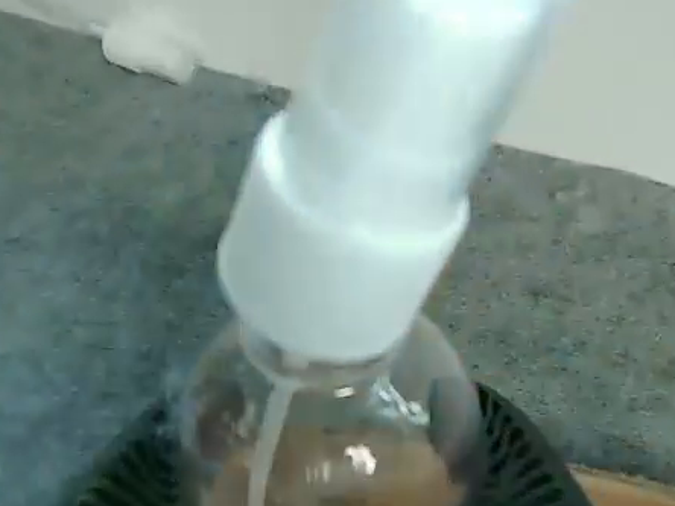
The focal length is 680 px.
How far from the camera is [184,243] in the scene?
0.266 m

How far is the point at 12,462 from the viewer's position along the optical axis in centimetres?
21.5

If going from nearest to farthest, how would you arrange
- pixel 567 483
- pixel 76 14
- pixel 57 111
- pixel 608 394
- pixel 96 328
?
pixel 567 483 < pixel 608 394 < pixel 96 328 < pixel 57 111 < pixel 76 14

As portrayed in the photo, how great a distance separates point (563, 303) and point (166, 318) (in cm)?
14.1

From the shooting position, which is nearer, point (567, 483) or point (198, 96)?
point (567, 483)

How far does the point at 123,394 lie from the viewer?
22.8cm

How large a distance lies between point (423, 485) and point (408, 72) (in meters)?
0.060

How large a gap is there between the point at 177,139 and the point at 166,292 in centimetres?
8.2

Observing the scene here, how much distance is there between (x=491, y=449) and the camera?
102mm

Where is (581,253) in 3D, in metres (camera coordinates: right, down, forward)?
(0.092, 0.000, 0.256)

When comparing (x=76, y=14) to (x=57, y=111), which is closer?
(x=57, y=111)

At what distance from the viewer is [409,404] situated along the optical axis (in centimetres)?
9.7

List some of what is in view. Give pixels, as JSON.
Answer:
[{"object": "clear bottle", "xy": [323, 474]}]

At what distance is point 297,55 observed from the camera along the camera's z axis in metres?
0.306

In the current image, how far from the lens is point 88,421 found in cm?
22.2

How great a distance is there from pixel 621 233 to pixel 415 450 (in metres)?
0.194

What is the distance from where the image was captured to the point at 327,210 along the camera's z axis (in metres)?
0.072

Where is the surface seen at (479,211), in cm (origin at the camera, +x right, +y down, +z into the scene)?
(5.6, -1.6, 27.0)
